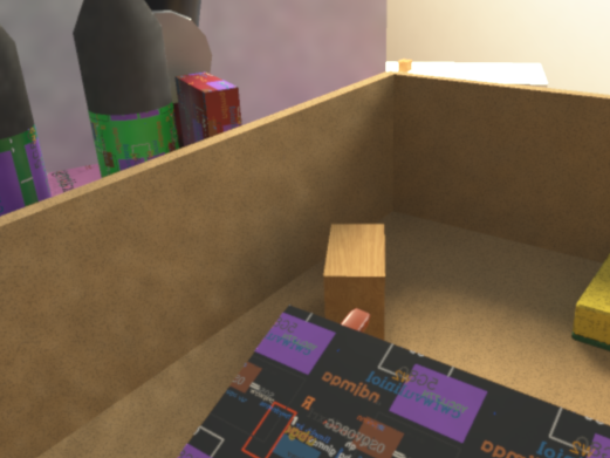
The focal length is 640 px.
Quick sanity check: the block at pixel x=356, y=274 more than 40 inches out from the camera? Write 1 for yes and 0 for no.
0
How far is the block at pixel x=356, y=274 from the spot at pixel x=313, y=26?
Estimated: 26.7 inches.
Estimate depth: the spot at pixel x=295, y=211.
About 24.2 inches from the camera.
Which is the more faraway one, the spot at pixel x=239, y=319 or the spot at pixel x=306, y=428?
The spot at pixel x=239, y=319 is further away.
Depth check: is the spot at pixel x=83, y=417 in front of the spot at pixel x=313, y=26 from the camera's point of view? Write 1 for yes and 0 for no.
1
